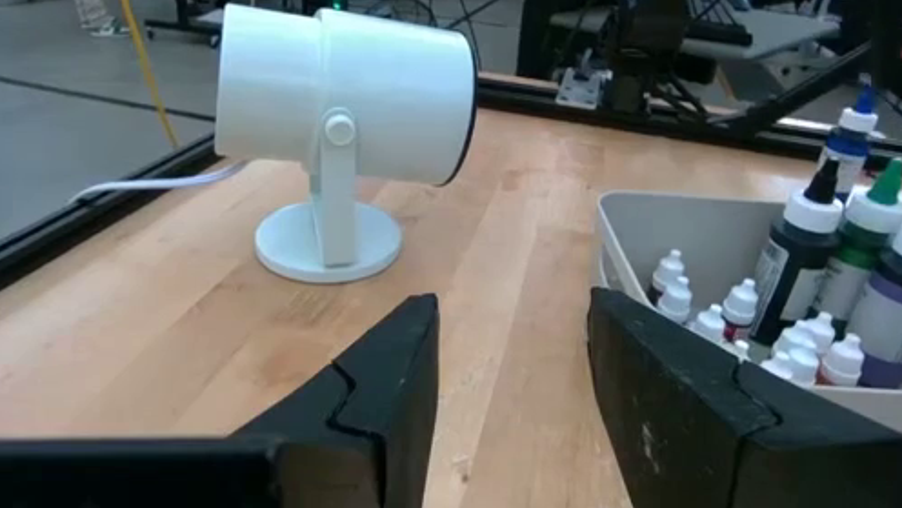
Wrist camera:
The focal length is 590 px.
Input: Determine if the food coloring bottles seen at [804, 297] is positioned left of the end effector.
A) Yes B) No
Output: B)
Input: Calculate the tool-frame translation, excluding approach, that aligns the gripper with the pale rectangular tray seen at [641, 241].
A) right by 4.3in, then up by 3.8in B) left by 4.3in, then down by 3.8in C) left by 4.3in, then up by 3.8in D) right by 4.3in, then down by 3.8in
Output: D)
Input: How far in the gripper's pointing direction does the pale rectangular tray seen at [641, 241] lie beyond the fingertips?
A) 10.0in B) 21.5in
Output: A)
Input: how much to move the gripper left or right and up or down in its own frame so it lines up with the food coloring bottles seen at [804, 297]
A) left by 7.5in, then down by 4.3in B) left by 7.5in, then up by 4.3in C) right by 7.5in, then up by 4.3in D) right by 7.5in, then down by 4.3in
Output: D)
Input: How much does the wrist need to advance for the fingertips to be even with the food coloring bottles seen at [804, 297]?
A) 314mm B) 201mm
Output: B)
